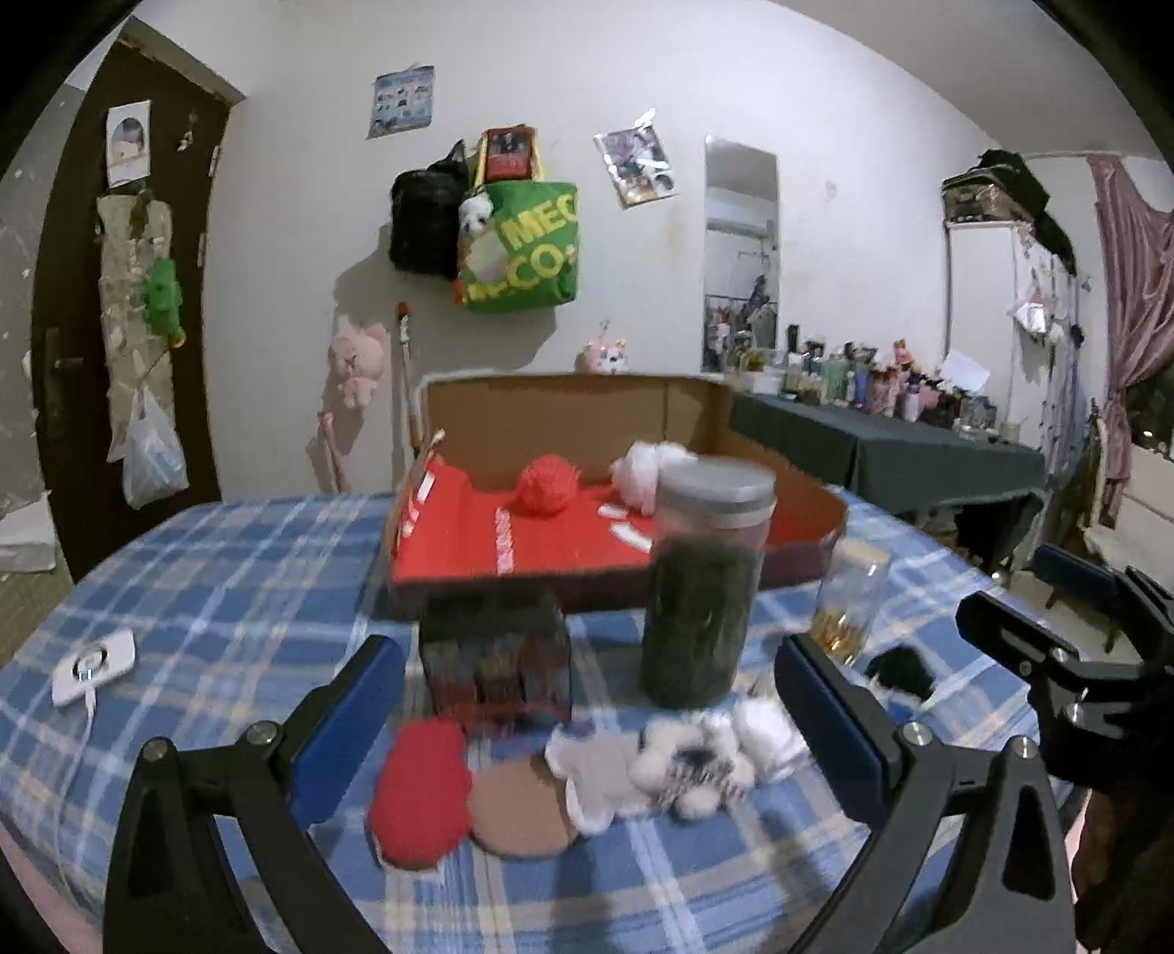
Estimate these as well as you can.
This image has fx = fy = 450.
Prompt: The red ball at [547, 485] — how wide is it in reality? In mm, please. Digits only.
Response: 68

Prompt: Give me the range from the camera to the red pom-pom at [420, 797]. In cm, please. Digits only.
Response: 14.0

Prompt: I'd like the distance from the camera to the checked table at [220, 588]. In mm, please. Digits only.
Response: 296

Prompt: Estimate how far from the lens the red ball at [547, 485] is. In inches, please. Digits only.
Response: 17.7

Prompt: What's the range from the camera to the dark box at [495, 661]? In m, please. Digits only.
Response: 0.190

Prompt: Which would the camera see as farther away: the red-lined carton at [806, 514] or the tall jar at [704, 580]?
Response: red-lined carton

